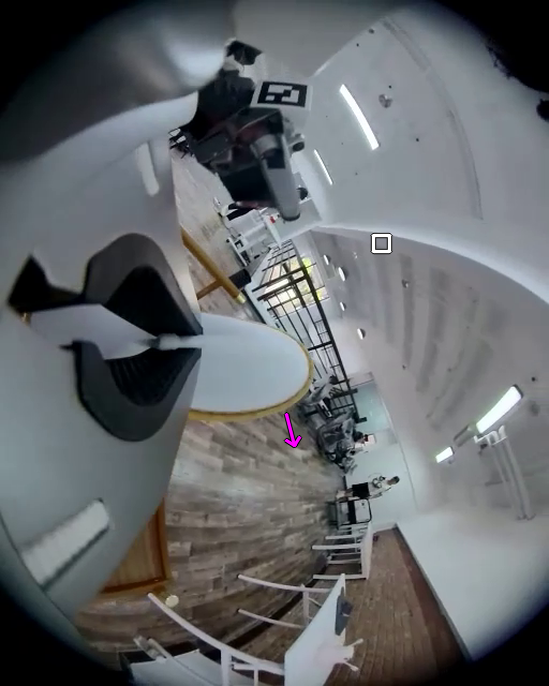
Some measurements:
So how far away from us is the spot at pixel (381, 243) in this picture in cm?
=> 185 cm.
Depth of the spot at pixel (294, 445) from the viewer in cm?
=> 217 cm.
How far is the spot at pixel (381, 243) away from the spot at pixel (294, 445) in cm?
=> 316 cm.
